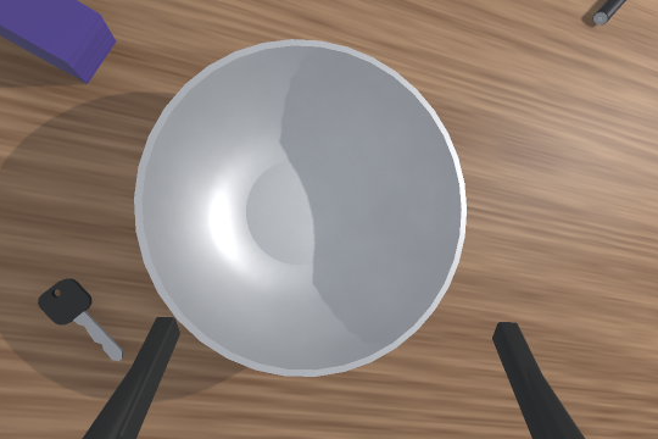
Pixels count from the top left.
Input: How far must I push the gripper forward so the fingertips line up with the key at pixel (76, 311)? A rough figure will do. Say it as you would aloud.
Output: fifty-seven millimetres
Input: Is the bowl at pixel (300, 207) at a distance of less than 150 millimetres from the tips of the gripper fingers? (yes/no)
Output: yes
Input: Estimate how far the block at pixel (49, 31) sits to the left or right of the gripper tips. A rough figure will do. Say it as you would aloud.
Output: left by one hundred thirty-three millimetres
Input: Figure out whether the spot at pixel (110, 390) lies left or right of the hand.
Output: left
